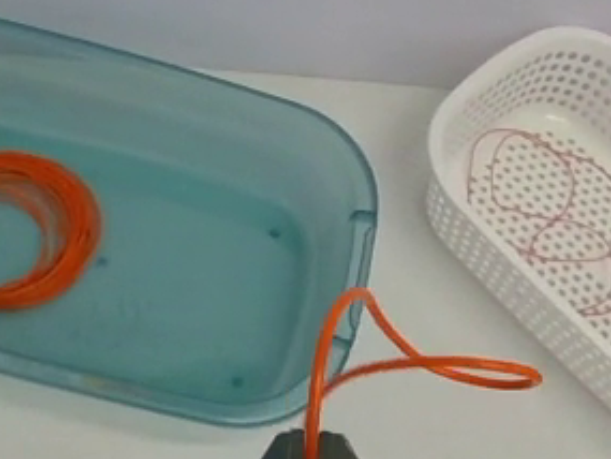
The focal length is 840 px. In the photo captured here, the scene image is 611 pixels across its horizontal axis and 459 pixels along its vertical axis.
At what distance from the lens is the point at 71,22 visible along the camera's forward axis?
0.69 meters

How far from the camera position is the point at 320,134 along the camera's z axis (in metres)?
0.63

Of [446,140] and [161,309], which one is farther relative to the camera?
[446,140]

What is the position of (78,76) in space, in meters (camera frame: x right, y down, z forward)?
(-0.168, -0.112, 0.648)

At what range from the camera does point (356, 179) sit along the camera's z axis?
612 millimetres

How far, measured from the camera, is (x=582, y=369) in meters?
0.62

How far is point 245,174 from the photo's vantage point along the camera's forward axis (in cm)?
67.8

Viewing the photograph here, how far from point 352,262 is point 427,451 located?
15.1 cm

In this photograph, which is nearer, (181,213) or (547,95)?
(181,213)

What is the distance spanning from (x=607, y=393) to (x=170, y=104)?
39.3cm

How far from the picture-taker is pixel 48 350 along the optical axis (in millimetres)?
588

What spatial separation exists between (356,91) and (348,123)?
3.6 cm

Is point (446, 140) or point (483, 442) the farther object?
point (446, 140)

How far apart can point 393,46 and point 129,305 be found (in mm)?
313

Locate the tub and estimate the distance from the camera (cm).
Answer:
(123, 61), 63.6 cm

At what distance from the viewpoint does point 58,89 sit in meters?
0.66

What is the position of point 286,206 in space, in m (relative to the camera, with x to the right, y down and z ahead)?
(-0.015, -0.016, 0.676)

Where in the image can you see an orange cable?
[316,400]

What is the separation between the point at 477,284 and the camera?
680 mm
